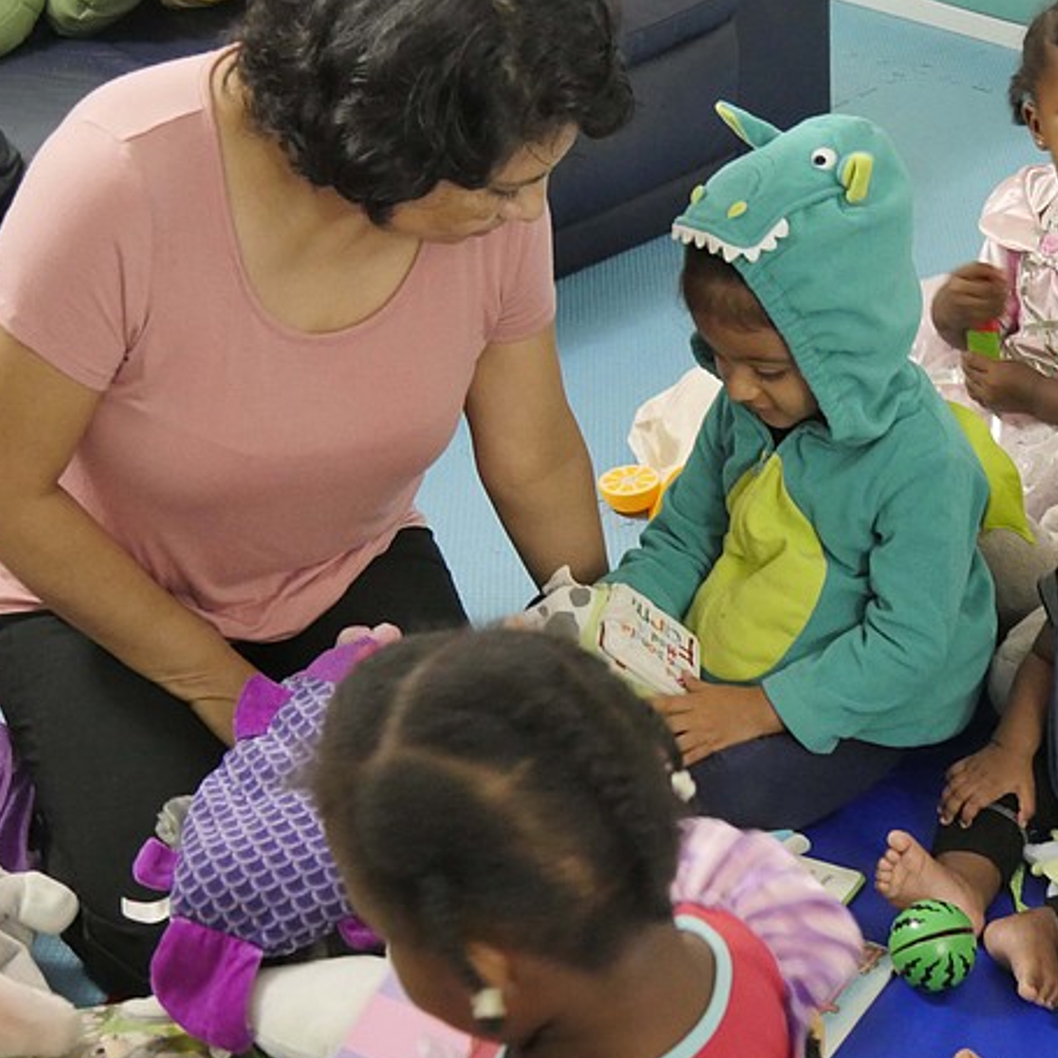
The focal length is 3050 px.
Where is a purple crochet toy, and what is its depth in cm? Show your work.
Pixel: (252, 861)
Edge pixels: (201, 1038), (326, 652)
Span in the image = sqrt((326 - 201)^2 + (1038 - 652)^2) = 406 px
Physical span ≈ 30.7 cm
Distance from the camera = focal length * physical span / span in the image = 3050 * 30.7 / 406 = 230.6 cm
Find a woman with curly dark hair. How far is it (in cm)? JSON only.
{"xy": [275, 363], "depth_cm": 233.9}
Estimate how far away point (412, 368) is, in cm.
241.5
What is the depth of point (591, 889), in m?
1.76
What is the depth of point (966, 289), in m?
2.83
